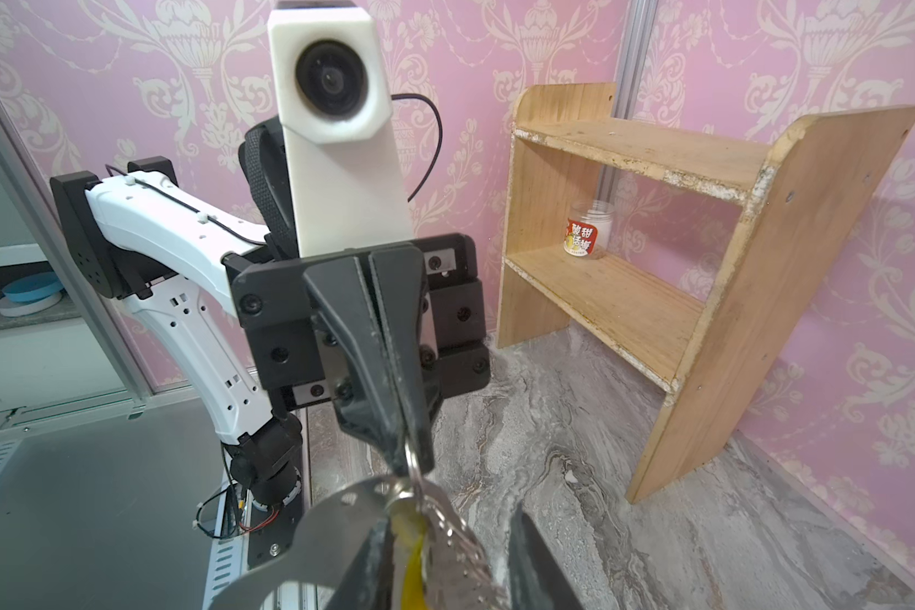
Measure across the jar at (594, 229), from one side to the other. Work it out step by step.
Actual size ≈ 8.0 cm
Opposite edges: (568, 225), (610, 232)
Size in the image = √((610 − 568)² + (232 − 225)²) = 43 px
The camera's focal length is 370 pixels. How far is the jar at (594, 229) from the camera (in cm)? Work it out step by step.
Distance = focal length × actual size / size in the image = 370 × 8.0 / 43 = 68.8 cm
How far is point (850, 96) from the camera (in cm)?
46.7
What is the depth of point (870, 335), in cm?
48.6
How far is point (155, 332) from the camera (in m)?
0.402
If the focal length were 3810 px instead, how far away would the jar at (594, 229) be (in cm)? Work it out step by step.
Distance = focal length × actual size / size in the image = 3810 × 8.0 / 43 = 708.8 cm
